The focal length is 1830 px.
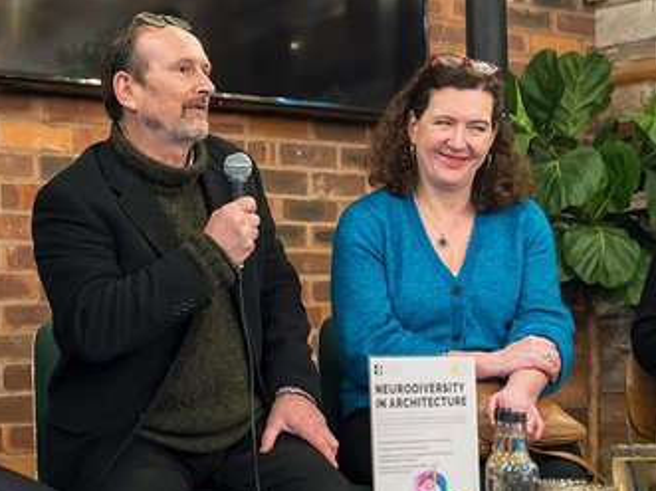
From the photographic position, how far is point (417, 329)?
11.3 feet

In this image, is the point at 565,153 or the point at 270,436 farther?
the point at 565,153

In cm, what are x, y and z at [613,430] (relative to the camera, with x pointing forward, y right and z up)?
(497, 78, -51)

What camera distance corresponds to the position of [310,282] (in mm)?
4501

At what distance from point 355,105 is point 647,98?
3.02ft

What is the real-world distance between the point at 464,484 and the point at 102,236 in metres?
0.97

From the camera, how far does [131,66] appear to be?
10.7ft

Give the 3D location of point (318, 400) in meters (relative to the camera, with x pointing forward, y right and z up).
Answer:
(3.31, -0.02, -0.28)

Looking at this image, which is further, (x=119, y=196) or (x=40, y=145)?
(x=40, y=145)

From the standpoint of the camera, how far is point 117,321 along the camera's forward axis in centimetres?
299

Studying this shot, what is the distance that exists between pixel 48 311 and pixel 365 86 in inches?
41.9

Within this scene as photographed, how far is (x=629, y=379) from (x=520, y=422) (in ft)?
3.44

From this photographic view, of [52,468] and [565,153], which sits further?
[565,153]

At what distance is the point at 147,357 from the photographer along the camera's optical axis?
310cm

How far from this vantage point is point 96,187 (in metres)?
3.18

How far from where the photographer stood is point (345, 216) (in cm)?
353

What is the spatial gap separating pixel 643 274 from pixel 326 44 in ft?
3.19

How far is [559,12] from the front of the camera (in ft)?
16.7

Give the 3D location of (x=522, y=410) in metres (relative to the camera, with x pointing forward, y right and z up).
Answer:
(3.17, 0.34, -0.29)

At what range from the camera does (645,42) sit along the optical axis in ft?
16.5

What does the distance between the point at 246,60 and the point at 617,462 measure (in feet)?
6.58
